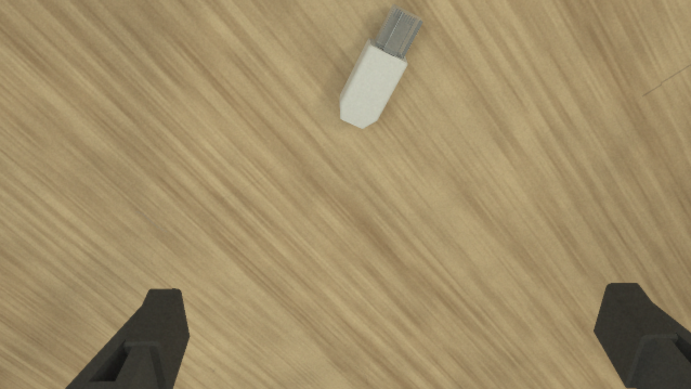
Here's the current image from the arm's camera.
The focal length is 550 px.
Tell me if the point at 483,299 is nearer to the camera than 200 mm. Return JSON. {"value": false}
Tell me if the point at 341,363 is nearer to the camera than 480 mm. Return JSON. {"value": true}
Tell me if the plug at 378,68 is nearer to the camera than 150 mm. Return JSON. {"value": false}
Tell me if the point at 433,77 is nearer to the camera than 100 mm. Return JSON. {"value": false}
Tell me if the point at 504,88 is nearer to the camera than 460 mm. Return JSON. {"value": true}
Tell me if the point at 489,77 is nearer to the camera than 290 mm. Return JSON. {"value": true}
